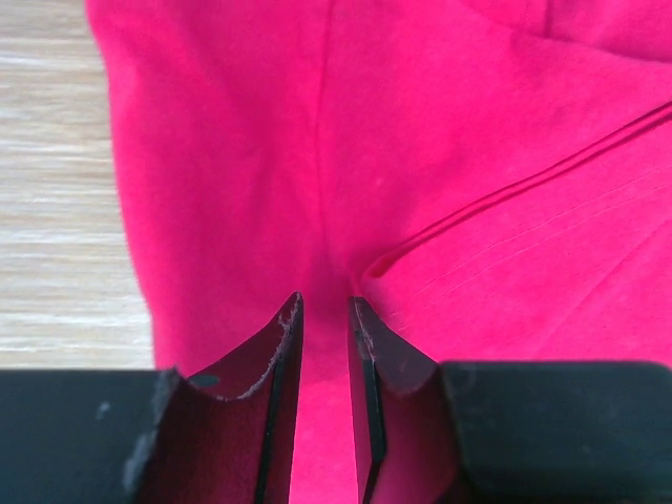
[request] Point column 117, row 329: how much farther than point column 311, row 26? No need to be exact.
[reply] roughly 1in
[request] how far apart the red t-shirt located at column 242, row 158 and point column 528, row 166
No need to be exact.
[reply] roughly 4in
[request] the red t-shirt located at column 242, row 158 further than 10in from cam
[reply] no
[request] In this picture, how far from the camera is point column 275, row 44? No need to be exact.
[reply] roughly 6in
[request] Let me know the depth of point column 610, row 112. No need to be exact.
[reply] roughly 6in
